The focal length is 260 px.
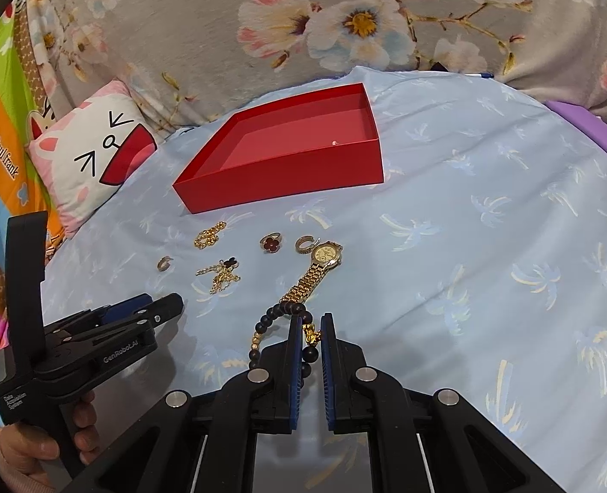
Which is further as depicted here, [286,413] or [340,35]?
[340,35]

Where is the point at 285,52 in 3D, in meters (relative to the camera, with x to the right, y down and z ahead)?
(-0.044, -0.428, 0.469)

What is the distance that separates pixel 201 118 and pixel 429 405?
2.505 ft

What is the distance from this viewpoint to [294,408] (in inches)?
2.64

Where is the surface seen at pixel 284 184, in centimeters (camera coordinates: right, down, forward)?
(-2.0, -6.5, 27.2)

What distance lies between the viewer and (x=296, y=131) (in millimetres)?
405

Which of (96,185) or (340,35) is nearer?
(340,35)

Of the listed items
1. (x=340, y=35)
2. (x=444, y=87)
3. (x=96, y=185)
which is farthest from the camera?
(x=96, y=185)

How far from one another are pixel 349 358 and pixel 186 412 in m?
0.06

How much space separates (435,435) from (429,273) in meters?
0.13

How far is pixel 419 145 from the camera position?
0.955 ft

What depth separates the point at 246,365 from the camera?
160mm

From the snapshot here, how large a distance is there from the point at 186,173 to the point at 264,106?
21.0 cm

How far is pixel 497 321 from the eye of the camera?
0.418 ft

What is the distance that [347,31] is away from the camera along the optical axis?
1.333 feet

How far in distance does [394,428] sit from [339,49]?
2.021 ft

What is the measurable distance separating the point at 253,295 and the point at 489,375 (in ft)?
0.57

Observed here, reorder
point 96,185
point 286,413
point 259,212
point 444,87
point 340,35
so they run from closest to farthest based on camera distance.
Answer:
point 286,413, point 259,212, point 444,87, point 340,35, point 96,185

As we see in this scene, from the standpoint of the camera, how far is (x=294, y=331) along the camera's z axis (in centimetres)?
10.9

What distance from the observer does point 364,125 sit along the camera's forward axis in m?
0.36

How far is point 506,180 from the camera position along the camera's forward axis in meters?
0.21

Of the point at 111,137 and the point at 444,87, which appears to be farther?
the point at 111,137

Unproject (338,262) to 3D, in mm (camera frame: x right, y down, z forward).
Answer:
(27, 12, 198)
